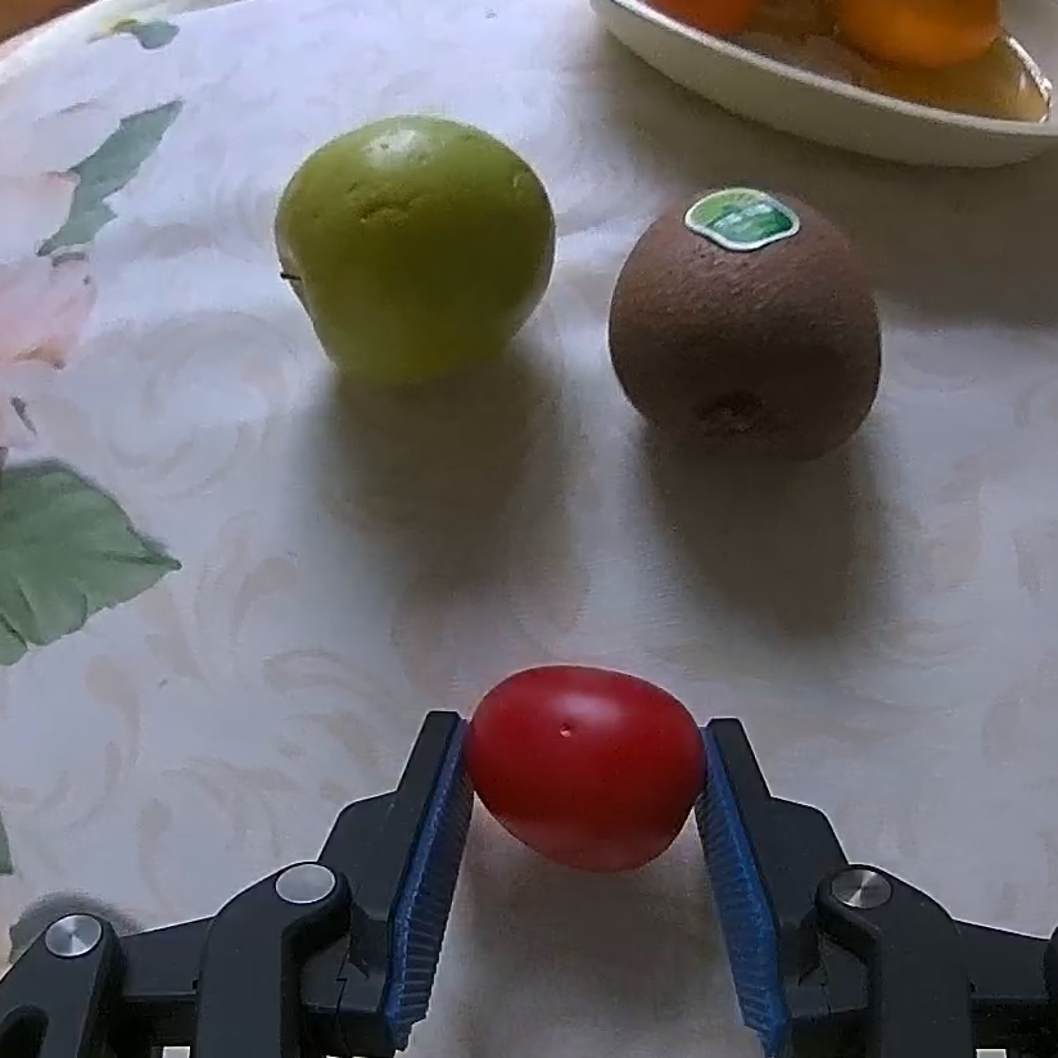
Q: Looking at the green apple at (412, 245) and the small red tomato at (583, 799), which would measure shorter in length if you took a ruler to it?
A: The small red tomato.
Q: For the small red tomato at (583, 799) to end up at the green apple at (412, 245), does it shift right or left?
A: Left.
Q: To get to the kiwi at (746, 329), must the small red tomato at (583, 799) move right or left in the picture?
A: Right.
